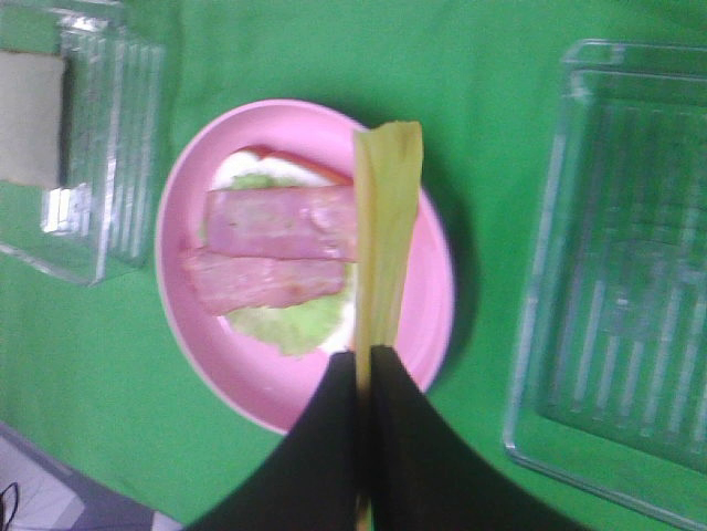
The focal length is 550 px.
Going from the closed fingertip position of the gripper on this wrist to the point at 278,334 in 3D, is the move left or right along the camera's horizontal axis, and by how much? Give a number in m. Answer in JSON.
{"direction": "left", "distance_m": 0.047}

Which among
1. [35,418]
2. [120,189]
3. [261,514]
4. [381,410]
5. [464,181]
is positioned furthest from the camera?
[35,418]

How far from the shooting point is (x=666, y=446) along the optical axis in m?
0.28

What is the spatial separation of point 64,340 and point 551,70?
0.43 metres

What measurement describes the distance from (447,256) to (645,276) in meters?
0.10

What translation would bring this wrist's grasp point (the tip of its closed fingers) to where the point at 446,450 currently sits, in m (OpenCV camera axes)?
(0.013, -0.002, -0.043)

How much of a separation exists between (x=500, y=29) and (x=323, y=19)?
0.360 feet

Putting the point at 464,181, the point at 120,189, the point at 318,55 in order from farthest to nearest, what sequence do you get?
the point at 120,189
the point at 318,55
the point at 464,181

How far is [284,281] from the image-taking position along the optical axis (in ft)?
1.09

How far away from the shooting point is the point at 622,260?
278mm

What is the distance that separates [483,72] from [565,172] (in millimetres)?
70

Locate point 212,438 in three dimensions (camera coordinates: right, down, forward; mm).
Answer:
(-105, 145, 415)

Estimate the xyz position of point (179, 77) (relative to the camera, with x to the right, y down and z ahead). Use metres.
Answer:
(-0.123, -0.118, 0.393)

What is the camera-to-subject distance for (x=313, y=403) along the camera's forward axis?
9.4 cm

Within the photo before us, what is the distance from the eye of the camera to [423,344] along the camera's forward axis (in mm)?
319

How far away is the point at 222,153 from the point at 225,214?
42 millimetres

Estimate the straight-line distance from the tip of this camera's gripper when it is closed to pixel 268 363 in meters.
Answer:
0.27

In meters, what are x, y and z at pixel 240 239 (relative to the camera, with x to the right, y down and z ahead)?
(-0.070, -0.003, 0.344)

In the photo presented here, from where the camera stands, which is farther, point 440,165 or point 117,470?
point 117,470

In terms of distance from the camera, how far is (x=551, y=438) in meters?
0.30

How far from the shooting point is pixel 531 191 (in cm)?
29.5

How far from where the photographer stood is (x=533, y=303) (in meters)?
0.30

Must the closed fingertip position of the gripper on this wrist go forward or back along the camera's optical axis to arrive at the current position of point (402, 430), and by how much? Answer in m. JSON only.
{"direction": "back", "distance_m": 0.037}

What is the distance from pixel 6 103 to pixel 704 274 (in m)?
0.46

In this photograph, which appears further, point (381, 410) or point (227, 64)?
point (227, 64)

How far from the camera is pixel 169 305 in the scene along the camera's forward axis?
372 millimetres

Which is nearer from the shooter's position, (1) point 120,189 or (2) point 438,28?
(2) point 438,28
